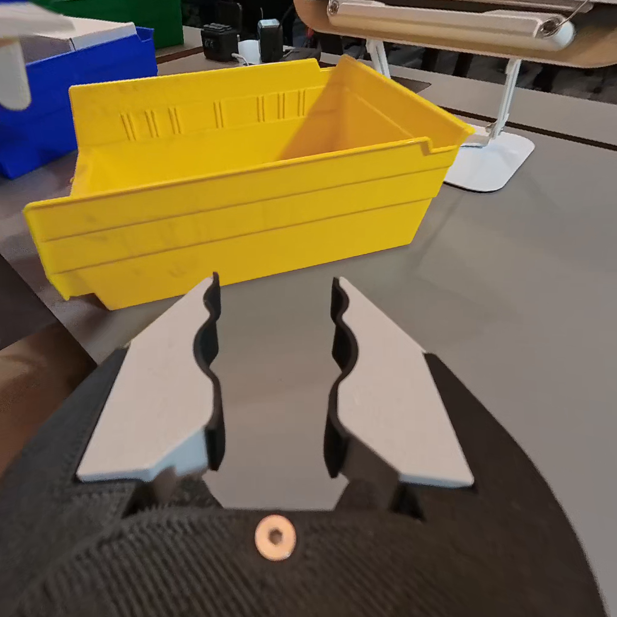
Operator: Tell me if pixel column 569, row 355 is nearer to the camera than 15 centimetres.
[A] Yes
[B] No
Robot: B
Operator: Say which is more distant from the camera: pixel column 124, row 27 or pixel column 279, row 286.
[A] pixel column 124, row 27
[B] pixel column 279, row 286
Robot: A
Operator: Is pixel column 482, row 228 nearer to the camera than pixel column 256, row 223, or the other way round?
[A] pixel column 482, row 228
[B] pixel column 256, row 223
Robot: B
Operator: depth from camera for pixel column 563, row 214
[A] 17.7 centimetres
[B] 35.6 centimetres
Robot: B
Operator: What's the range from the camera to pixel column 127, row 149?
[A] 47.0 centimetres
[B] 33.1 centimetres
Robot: B
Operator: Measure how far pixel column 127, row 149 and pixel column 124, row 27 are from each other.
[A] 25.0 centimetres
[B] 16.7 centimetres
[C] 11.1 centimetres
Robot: A
